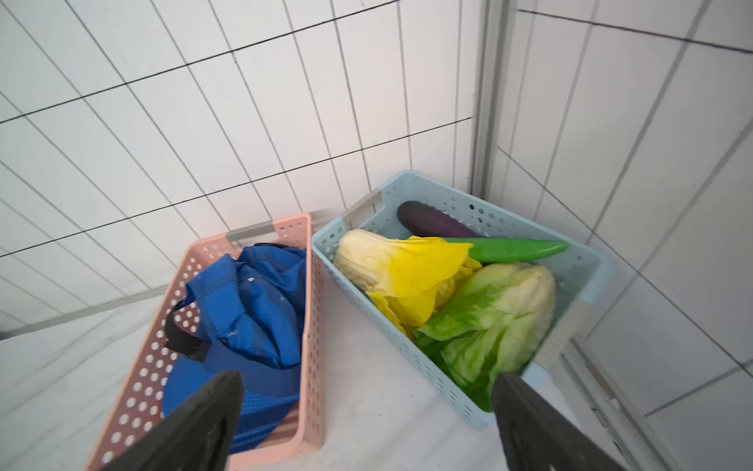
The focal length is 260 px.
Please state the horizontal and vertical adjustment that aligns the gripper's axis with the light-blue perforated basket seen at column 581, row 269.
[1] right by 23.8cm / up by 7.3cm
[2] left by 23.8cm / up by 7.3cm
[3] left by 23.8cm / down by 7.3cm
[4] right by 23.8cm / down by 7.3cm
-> 4
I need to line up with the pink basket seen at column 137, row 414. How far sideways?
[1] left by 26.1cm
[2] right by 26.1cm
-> 1
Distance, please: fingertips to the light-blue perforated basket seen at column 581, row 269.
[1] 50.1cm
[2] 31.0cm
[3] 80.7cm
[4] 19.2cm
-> 2
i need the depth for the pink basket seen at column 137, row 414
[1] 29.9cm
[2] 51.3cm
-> 1
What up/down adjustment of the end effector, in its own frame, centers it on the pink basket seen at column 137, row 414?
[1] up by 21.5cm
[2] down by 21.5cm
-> 2
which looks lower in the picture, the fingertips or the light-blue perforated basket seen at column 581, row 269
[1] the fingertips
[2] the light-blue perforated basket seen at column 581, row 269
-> 1
